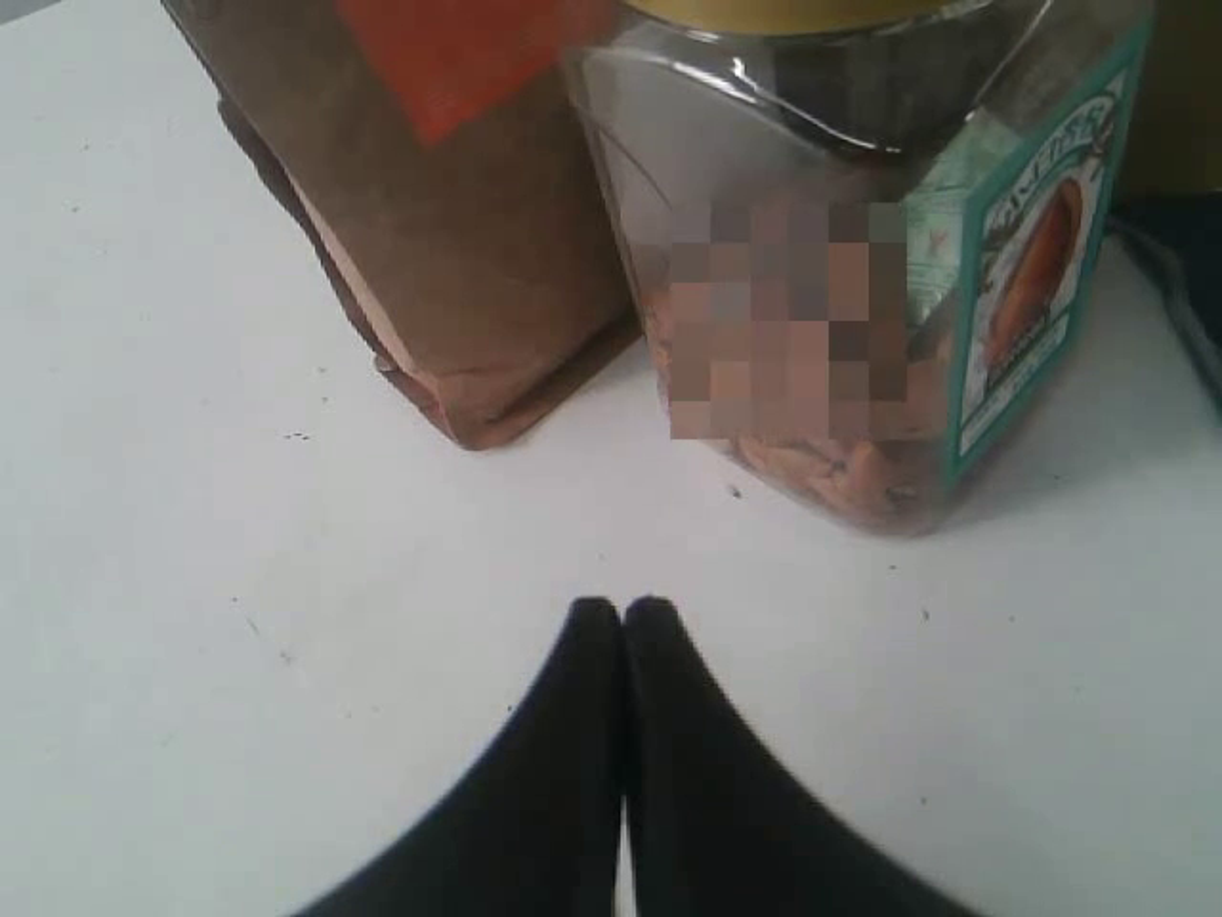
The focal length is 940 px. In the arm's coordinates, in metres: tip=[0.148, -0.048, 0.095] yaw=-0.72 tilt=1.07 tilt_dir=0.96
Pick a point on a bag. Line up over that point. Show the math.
Bag: at (409, 128)
Spot straight below the gripper: (710, 884)
Offset right in the picture ≈ -0.049 m
Offset up in the picture ≈ 0.135 m
Picture right, in the arm's axes = (cos(yaw), sin(yaw)) = (cos(-0.72), sin(-0.72)) = (0.752, -0.659)
Picture up, in the arm's axes = (-sin(yaw), cos(yaw)) = (0.659, 0.752)
Move = offset right × picture right + offset up × picture up = -0.049 × (0.752, -0.659) + 0.135 × (0.659, 0.752) = (0.052, 0.134) m
Goal = tip + move = (0.148, -0.048) + (0.052, 0.134) = (0.200, 0.086) m
Length of the move = √(0.052² + 0.134²) = 0.144 m
Lined up before the move (within 0.02 m)? 0.144 ≥ 0.02, so no
